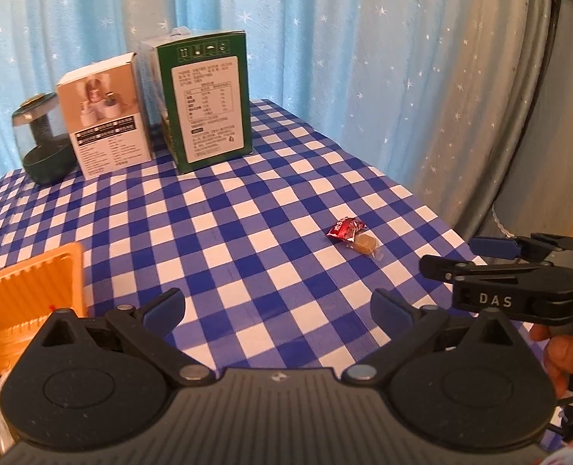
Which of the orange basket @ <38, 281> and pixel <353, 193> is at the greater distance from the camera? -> pixel <353, 193>
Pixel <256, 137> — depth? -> 50.4 centimetres
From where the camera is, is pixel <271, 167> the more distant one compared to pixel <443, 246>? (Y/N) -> Y
